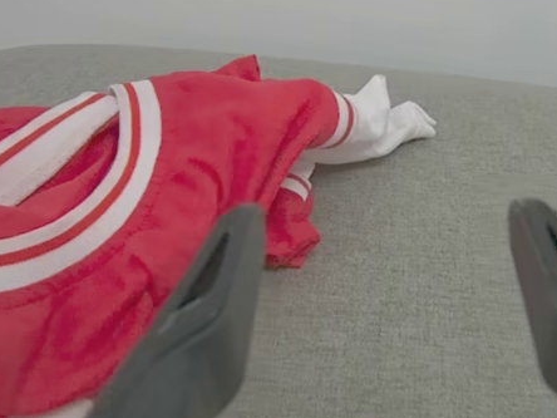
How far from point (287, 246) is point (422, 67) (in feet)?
1.206

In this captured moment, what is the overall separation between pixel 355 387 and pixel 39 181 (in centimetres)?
13.8

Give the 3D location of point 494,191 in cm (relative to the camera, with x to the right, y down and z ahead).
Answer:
(11.0, -0.8, 30.6)

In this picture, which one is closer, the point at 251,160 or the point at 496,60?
the point at 251,160

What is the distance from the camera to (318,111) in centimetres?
26.2

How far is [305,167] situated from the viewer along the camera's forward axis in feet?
0.973

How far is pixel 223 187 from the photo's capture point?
0.239 meters

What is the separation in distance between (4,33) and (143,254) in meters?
0.497

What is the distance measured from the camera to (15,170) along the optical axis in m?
0.242

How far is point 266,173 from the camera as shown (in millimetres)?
249

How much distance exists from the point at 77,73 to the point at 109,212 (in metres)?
0.242

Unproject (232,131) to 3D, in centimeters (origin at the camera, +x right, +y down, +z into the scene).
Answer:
(-1.8, -3.1, 25.0)

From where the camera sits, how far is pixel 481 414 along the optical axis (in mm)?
215

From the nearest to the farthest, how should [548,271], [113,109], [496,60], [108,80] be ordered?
[548,271] → [113,109] → [108,80] → [496,60]

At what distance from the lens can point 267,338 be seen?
24.9 cm

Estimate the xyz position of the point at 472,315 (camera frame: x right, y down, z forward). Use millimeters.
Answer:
(78, 44, 247)

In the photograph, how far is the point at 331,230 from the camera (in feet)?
0.952

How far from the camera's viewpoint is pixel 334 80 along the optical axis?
1.382ft

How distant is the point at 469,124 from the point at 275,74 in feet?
0.491

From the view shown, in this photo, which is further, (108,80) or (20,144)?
(108,80)

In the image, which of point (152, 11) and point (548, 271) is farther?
point (152, 11)

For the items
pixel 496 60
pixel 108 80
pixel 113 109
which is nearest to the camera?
pixel 113 109

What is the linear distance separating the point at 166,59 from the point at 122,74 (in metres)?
0.036
